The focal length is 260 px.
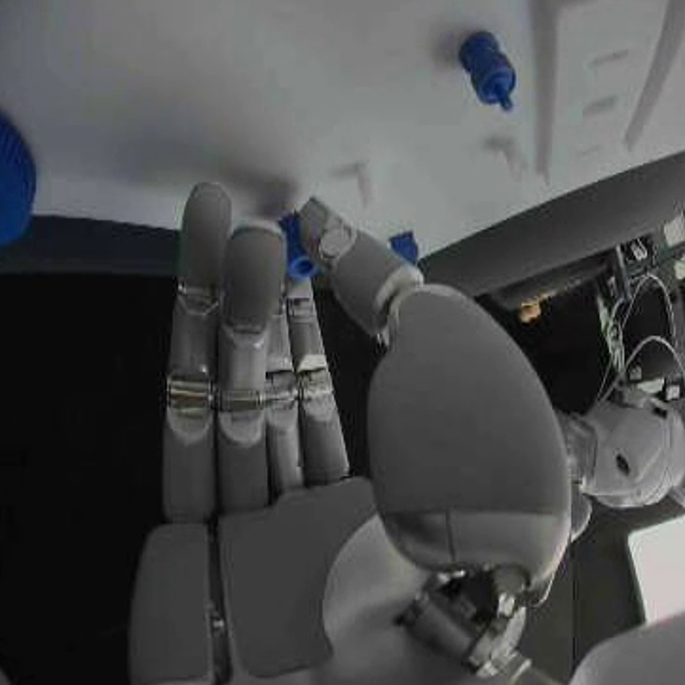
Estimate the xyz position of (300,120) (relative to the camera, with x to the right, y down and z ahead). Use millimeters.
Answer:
(-14, -59, 73)

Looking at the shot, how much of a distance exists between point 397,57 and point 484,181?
0.334 feet

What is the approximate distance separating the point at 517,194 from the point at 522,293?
1.271 metres

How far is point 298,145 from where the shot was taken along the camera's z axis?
8.3 cm

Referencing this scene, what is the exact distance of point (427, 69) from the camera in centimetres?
6.2

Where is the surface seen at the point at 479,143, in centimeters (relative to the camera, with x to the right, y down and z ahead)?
(6.5, -7.6, 9.8)

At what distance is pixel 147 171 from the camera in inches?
2.68

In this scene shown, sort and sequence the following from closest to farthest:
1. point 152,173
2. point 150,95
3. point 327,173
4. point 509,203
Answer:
point 150,95
point 152,173
point 327,173
point 509,203

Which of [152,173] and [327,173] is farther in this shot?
[327,173]

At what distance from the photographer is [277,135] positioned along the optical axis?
76 mm

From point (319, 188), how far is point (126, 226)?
98mm

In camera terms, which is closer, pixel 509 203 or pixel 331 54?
pixel 331 54

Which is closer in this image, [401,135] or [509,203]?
[401,135]

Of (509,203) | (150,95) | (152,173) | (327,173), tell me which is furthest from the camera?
(509,203)

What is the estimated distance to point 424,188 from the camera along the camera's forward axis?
0.131m

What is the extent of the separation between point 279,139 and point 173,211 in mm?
54

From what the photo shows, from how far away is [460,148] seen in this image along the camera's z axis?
10.2 cm

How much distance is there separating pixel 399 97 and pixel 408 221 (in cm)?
9.6

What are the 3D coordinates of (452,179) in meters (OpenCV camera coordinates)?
(0.062, -0.074, 0.126)

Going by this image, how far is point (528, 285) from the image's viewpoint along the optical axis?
1.080 m

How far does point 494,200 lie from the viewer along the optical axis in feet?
0.509

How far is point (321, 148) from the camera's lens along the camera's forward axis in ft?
0.287
